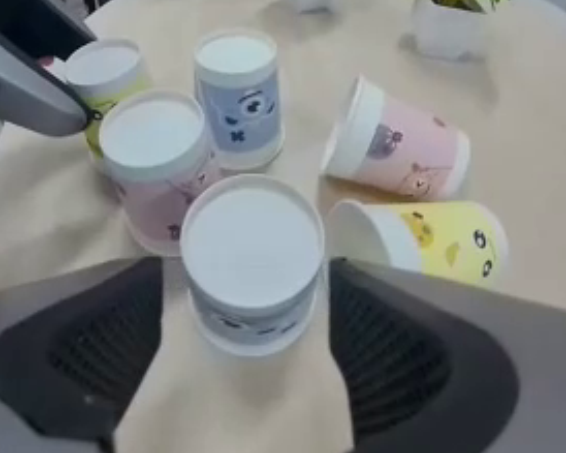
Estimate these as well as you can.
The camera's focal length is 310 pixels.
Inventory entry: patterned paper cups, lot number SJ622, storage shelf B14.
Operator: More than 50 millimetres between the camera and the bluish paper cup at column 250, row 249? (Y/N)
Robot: Y
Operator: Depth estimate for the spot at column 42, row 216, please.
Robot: Approx. 194 millimetres
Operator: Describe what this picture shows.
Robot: Dark gripper jaws are around an upside-down blue paper cup on a pale table, with other pink, yellow and blue cups standing upside down or lying on their sides nearby.
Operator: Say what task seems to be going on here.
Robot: A gripper seems to be picking up or arranging paper cups on a table.
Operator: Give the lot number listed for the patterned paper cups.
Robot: The lot number listed is SJ622.
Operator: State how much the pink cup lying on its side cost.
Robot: The photo doesn't show what that cup cost, so I can't tell.
